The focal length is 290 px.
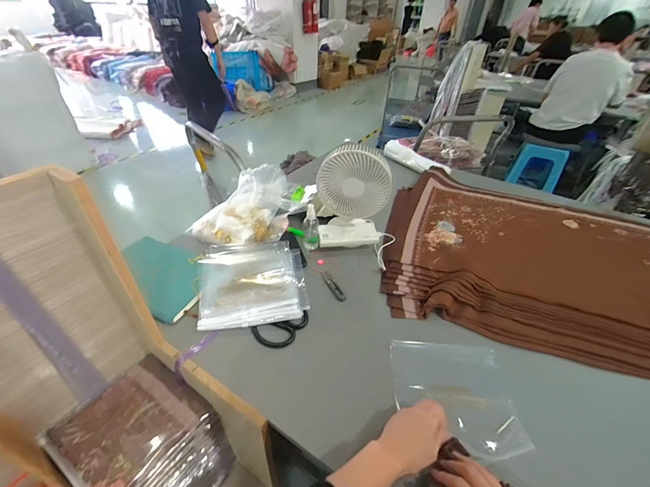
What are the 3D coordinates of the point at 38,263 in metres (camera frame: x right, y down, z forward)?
(-0.395, 0.028, 0.405)

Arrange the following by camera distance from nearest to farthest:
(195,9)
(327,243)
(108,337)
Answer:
(108,337), (327,243), (195,9)

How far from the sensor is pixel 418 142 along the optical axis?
1336 mm

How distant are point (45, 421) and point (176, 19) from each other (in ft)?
8.51

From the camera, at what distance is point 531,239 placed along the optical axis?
117.3cm

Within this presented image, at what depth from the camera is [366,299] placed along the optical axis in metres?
0.69

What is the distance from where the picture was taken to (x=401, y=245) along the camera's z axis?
0.81m

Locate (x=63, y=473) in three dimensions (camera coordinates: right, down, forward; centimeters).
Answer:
(-40.8, 35.9, 45.9)

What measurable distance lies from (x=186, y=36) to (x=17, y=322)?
2518mm

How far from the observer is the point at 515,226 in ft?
3.80

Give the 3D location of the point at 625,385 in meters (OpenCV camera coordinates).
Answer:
(0.610, 0.289, 0.597)

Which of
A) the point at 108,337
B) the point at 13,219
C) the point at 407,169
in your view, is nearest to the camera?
the point at 13,219

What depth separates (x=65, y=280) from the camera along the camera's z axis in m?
0.44

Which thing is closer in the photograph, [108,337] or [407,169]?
[108,337]

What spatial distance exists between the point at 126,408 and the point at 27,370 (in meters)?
0.17

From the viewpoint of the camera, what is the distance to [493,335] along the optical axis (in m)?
0.64

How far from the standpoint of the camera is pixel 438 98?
7.379 ft

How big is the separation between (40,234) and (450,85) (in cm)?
242.5

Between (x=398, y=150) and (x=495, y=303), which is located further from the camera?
(x=398, y=150)

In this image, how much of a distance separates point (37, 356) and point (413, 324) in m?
0.67

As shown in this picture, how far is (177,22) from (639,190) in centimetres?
296.9

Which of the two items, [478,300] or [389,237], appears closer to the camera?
[478,300]

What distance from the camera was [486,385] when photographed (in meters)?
0.54
